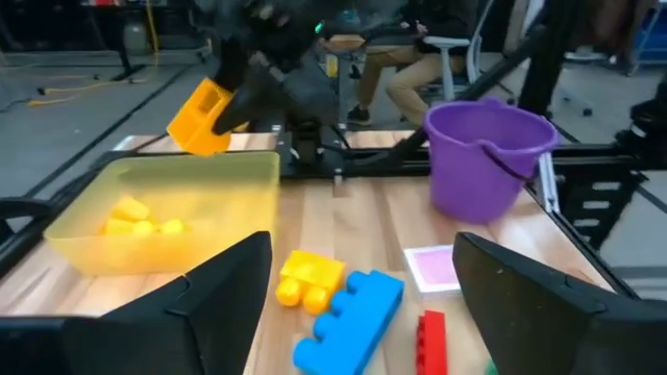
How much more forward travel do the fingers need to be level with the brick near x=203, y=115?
235 mm

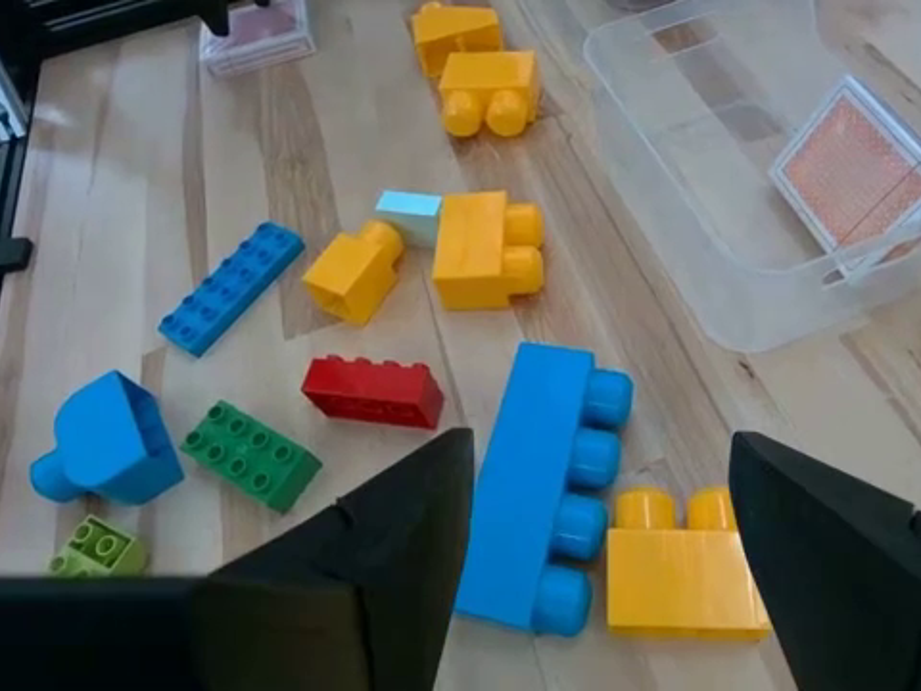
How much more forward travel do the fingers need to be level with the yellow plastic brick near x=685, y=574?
104 mm

